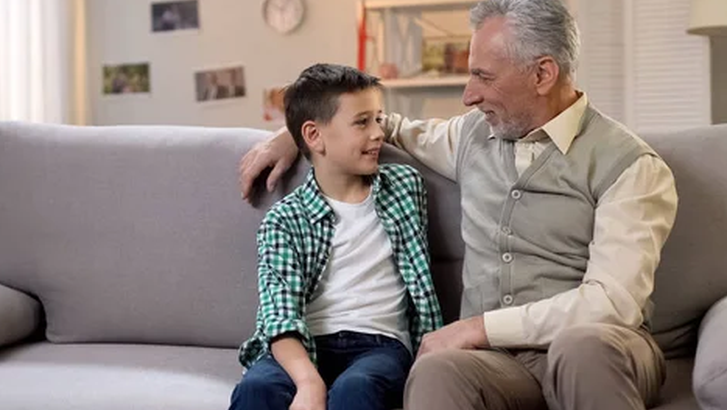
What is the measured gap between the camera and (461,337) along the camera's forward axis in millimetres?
1962

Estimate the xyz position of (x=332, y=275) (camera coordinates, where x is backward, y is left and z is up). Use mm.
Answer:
(-2159, 57, -127)

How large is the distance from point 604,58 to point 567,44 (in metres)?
2.91

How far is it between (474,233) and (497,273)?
103mm

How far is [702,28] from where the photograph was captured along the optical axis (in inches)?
177

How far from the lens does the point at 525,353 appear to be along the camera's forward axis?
1973 millimetres

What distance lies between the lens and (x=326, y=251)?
84.7 inches

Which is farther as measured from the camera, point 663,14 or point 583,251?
point 663,14

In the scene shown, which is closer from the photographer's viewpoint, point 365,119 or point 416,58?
point 365,119

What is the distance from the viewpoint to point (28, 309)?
2491 mm

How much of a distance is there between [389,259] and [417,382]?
0.44 m

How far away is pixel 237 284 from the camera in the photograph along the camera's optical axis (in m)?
2.41

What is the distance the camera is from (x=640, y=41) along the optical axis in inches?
189

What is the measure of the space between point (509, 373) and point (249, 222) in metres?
0.74

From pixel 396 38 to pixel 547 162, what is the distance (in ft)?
10.6

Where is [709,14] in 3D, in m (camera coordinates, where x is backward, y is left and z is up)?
(-4.40, -1.27, 0.70)

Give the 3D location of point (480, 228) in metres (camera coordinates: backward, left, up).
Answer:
(-2.12, -0.21, -0.04)

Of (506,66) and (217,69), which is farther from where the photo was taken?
(217,69)

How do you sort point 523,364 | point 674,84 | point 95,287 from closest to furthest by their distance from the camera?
point 523,364, point 95,287, point 674,84

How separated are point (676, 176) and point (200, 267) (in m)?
0.96

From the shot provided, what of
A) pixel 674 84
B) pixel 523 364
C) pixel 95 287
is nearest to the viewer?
pixel 523 364

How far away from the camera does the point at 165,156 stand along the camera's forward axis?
8.19ft

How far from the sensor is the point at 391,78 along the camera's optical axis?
517 cm
